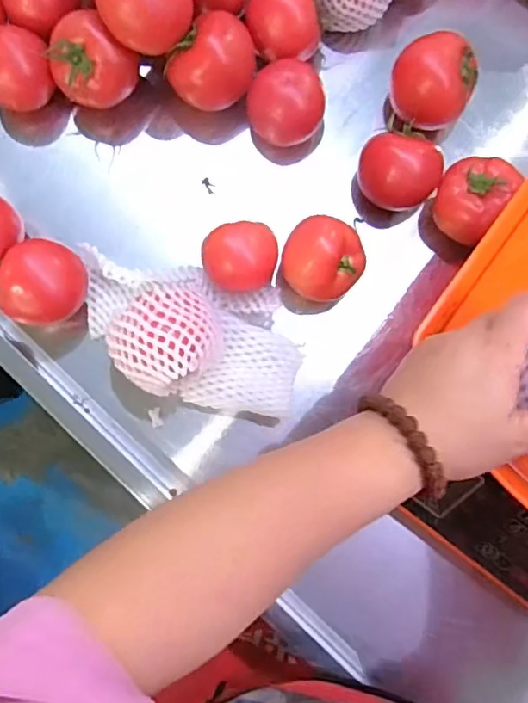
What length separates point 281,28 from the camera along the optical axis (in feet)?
1.589

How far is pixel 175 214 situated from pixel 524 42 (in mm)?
414

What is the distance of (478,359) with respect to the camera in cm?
31.1

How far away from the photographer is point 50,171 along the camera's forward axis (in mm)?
555

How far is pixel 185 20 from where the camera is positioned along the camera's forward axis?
0.457 m

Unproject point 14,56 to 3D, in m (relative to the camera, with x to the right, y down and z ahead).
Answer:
(-0.215, -0.255, 0.483)

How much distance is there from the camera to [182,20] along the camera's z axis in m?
0.456

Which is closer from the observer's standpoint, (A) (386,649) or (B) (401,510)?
(B) (401,510)

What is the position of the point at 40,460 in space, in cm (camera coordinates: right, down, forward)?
(-51.3, 25.1, 131.3)

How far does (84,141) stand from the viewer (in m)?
0.557

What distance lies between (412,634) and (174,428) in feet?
1.289

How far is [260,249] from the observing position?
0.468m

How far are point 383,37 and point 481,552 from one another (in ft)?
1.705

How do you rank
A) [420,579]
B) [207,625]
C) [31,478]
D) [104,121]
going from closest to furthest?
[207,625] → [104,121] → [420,579] → [31,478]

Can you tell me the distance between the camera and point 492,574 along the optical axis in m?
0.464

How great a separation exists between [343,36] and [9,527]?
4.067ft

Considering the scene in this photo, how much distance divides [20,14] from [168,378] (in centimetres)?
35.4

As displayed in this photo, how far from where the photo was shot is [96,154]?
565 millimetres

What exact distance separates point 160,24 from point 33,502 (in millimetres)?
1150

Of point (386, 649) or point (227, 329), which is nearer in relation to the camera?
point (227, 329)

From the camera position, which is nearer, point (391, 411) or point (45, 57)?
point (391, 411)

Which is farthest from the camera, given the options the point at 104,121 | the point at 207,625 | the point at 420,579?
the point at 420,579

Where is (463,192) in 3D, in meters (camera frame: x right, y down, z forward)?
(0.170, -0.136, 0.472)
